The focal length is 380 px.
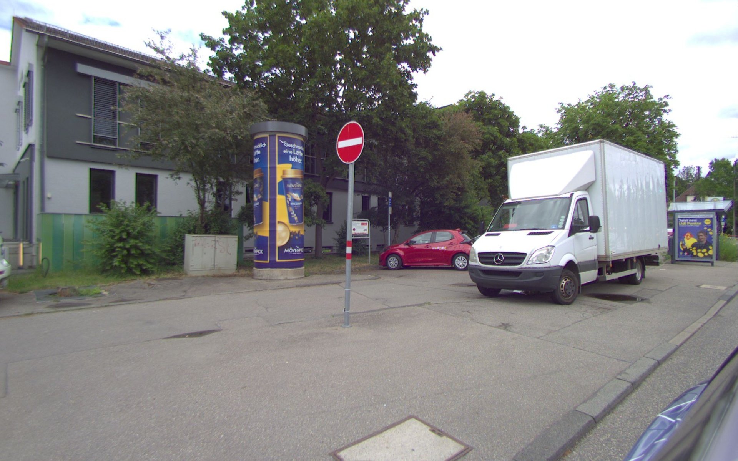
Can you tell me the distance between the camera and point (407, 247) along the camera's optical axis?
14.4m

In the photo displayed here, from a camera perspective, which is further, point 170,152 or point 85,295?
point 170,152

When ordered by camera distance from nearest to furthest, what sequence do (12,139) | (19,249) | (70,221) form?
1. (70,221)
2. (19,249)
3. (12,139)

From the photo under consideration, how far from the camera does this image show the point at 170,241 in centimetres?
1262

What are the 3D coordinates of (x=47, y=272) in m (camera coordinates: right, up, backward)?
(-8.22, -1.17, -9.91)

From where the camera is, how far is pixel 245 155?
13.1 metres

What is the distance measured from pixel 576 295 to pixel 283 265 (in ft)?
23.0

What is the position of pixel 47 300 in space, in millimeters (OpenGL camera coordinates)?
(-6276, -1418, -7576)

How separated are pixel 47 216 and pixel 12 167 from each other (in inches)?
473

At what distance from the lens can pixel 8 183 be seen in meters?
19.0

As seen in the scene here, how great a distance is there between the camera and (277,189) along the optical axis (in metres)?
10.3

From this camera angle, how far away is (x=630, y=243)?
913 centimetres

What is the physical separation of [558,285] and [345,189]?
16939 millimetres

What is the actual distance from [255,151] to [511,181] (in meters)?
6.85

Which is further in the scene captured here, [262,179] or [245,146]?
[245,146]

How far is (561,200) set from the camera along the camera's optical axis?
9044 millimetres

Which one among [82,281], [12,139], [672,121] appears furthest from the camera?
[672,121]

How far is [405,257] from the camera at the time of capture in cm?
1443

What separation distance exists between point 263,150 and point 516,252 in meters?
6.91

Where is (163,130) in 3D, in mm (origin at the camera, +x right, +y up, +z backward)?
(-5378, 2466, -10230)

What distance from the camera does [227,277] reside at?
1052cm

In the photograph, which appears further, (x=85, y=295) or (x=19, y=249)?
(x=19, y=249)

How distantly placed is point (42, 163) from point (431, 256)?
1379cm
